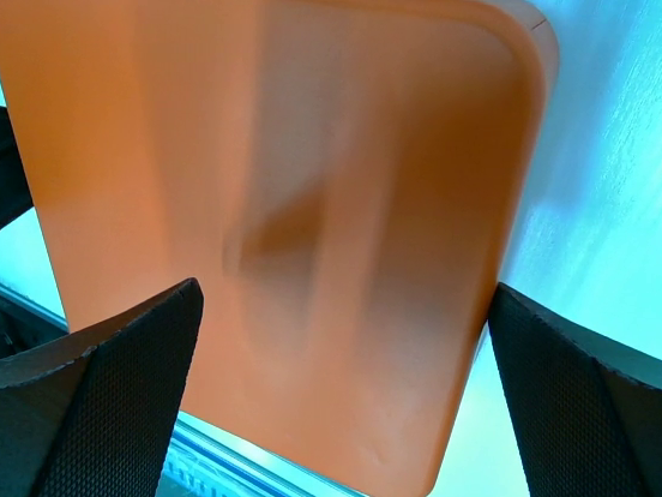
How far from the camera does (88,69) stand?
5.63 inches

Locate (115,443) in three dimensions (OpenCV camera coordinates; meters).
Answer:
(-0.044, 0.040, 0.099)

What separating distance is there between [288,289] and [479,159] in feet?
0.230

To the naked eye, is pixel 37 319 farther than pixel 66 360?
Yes

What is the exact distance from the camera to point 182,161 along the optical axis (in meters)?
0.141

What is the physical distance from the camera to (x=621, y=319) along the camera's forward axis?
17.8 cm

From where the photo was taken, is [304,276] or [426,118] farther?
[304,276]

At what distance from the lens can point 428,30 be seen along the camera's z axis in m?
0.096

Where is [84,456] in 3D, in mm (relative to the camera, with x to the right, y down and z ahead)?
(-45, 38, 88)

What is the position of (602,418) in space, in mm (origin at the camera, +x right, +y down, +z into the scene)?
(48, 30, 81)

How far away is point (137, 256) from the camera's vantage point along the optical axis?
0.177 m

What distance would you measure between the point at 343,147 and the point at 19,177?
0.530ft

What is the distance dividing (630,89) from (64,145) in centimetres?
19.1

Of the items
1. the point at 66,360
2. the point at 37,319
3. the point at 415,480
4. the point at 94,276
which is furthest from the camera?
the point at 37,319

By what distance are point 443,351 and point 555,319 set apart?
3.4 centimetres

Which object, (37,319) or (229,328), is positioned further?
(37,319)

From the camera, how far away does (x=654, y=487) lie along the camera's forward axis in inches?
2.67

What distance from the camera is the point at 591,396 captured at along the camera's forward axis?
84 millimetres

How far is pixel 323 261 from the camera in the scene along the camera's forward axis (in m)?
0.135

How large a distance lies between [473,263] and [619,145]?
3.14 inches

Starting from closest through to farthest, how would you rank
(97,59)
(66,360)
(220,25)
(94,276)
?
(66,360) < (220,25) < (97,59) < (94,276)

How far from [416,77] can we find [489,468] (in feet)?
0.729

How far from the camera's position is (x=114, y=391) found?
9.8cm
